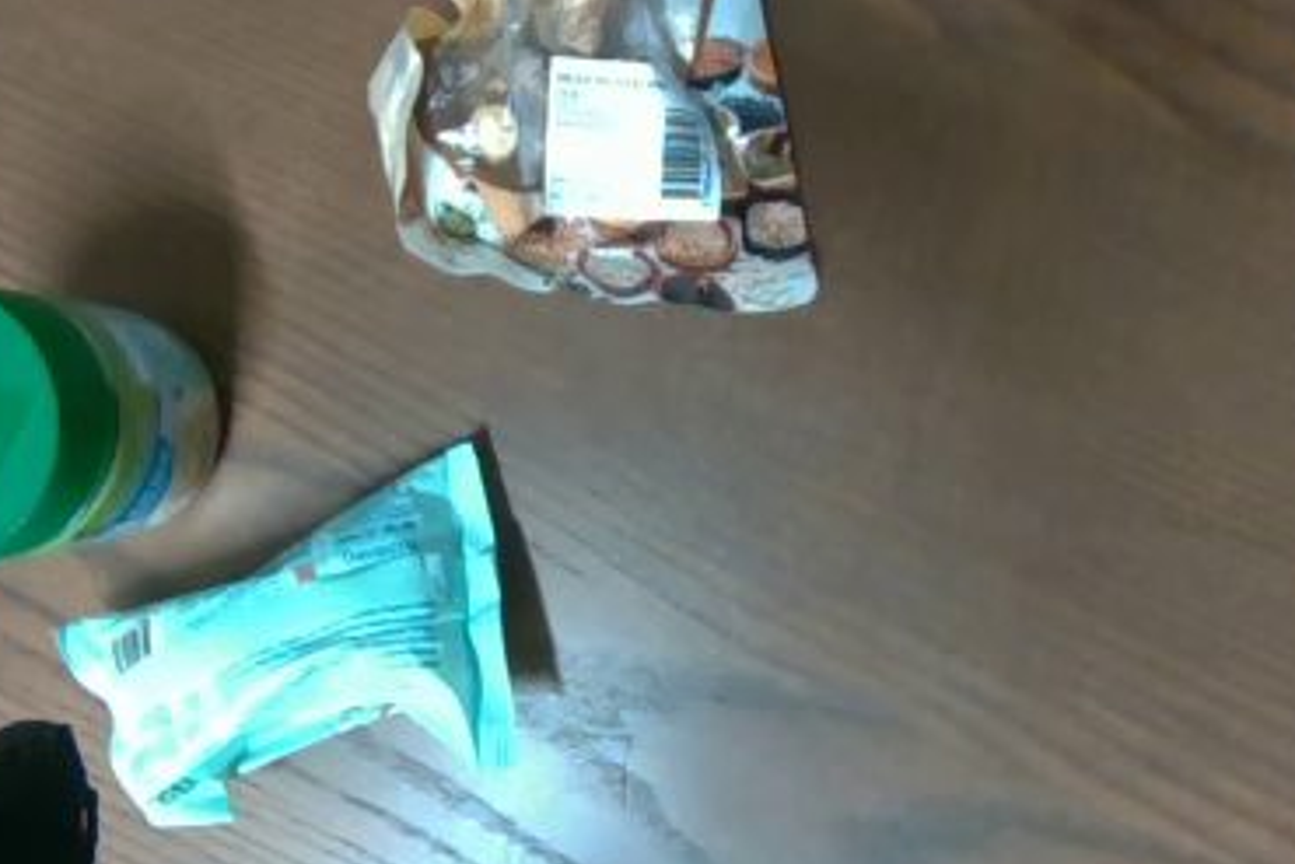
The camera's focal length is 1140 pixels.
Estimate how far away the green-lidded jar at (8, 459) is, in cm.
26.2
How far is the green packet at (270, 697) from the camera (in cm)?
29.6
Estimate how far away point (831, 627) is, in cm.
31.7
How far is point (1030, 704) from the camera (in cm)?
31.1
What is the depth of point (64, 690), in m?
0.340
